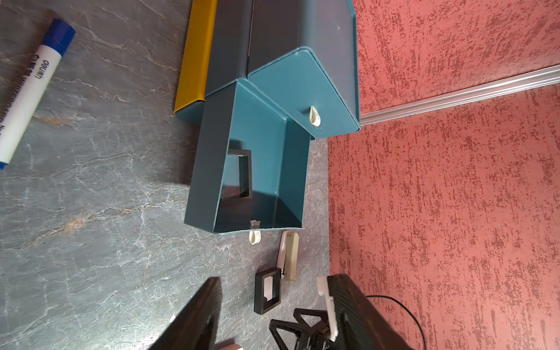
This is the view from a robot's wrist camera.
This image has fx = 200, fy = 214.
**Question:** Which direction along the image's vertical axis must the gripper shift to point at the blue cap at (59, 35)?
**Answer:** up

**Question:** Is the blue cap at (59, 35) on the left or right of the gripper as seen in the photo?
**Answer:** left

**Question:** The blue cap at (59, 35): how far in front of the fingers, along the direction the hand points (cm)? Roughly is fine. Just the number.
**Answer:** 17

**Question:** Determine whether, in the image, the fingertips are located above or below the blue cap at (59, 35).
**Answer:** below

